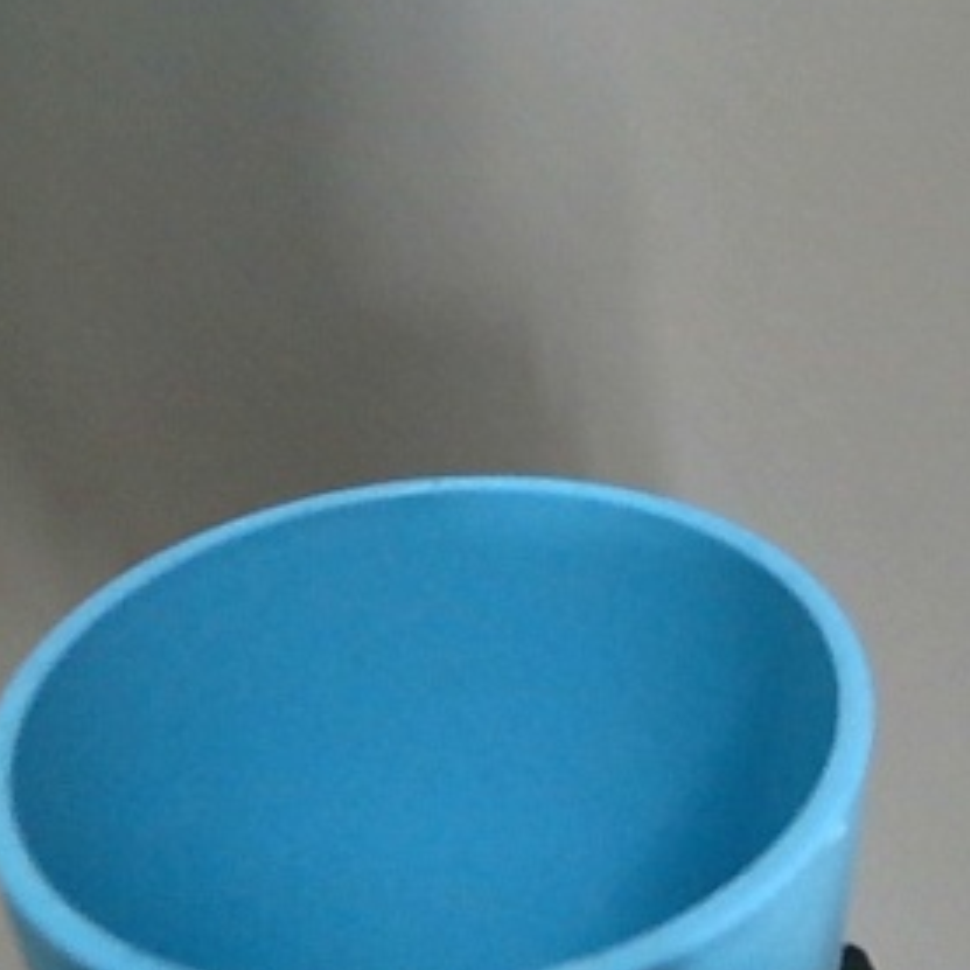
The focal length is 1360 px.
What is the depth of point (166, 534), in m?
0.22
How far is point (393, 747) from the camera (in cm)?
16.5
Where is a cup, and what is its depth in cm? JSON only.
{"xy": [421, 817], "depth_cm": 17.0}
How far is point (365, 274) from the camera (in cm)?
22.0
